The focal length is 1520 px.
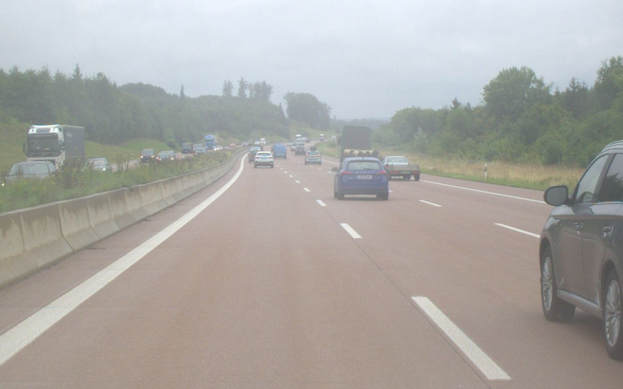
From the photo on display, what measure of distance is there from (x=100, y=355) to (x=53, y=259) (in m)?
8.45

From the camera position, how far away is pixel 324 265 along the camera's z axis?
21.0 metres

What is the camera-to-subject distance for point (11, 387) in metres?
10.0

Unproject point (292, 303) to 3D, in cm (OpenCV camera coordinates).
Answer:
(-20, 112, 1580)

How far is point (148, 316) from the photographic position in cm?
1437

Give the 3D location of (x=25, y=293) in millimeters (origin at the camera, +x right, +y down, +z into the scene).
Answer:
(-3109, 1073, 16524)

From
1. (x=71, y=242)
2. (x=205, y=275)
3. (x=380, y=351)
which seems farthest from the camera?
(x=71, y=242)

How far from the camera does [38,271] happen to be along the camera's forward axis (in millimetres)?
18649

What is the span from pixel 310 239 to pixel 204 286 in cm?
974

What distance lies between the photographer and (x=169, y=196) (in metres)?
41.2

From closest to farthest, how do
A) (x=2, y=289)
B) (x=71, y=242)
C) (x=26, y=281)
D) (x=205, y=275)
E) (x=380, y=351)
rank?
(x=380, y=351) → (x=2, y=289) → (x=26, y=281) → (x=205, y=275) → (x=71, y=242)

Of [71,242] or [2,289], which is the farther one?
[71,242]

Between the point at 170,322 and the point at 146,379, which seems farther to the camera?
the point at 170,322

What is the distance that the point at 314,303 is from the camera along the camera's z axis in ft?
52.1

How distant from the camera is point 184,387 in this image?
32.8ft

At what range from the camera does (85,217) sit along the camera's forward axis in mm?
24212

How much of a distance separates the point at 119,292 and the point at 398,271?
4.55 meters

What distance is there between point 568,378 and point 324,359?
6.07 feet

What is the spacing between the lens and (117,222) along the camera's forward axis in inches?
1113

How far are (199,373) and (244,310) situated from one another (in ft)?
14.3

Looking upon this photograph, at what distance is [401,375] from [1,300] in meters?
6.60

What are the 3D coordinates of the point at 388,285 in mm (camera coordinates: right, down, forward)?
(906, 1068, 17964)

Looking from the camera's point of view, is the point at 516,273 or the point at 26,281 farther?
the point at 516,273
